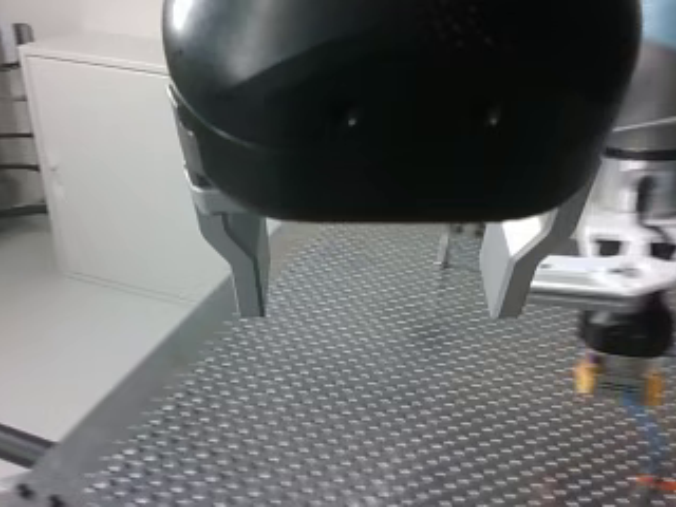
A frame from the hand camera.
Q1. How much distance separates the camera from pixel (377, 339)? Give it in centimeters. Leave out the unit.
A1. 72.0

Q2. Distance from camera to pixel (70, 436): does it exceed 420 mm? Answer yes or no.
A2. yes

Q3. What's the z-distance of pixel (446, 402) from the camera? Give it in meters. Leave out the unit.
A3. 0.635

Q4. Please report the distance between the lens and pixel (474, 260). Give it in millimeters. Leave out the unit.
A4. 892

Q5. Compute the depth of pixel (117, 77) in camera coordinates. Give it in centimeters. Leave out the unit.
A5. 165.3

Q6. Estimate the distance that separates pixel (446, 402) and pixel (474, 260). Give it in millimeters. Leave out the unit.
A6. 303

